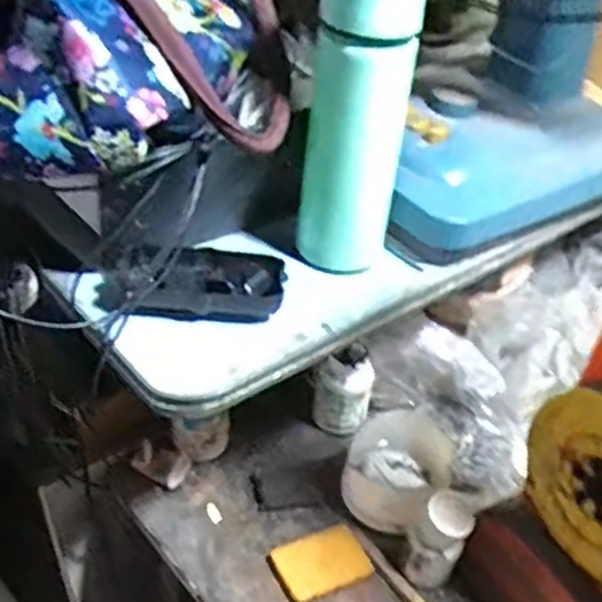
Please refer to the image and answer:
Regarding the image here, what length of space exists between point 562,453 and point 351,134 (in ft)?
0.84

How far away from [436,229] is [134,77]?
254 millimetres

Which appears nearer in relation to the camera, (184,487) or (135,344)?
(135,344)

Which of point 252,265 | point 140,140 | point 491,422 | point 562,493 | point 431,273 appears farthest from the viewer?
point 491,422

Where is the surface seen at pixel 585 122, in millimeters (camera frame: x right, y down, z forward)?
(259, -161, 691)

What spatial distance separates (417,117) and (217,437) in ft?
1.03

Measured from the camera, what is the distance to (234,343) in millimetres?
500

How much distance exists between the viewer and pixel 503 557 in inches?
20.61

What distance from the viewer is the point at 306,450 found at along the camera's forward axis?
66.8cm

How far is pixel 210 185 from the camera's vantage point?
1.637 feet

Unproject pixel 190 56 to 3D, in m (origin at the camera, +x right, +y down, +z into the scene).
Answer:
(-0.063, -0.138, 0.445)

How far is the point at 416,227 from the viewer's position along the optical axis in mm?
570

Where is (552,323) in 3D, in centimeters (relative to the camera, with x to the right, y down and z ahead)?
(23.5, 2.2, 68.7)

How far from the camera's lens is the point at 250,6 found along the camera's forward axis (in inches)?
20.91

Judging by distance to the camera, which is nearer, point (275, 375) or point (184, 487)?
point (275, 375)

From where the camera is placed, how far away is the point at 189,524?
597mm

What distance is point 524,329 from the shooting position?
718 mm

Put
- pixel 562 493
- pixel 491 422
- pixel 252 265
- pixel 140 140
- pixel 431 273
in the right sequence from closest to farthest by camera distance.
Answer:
pixel 140 140 → pixel 562 493 → pixel 252 265 → pixel 431 273 → pixel 491 422

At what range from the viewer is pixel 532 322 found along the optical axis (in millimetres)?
719

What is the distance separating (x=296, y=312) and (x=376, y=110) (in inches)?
5.63

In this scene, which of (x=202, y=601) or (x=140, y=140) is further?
(x=202, y=601)

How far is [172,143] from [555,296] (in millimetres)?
421

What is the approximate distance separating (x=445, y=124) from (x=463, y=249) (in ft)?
0.40
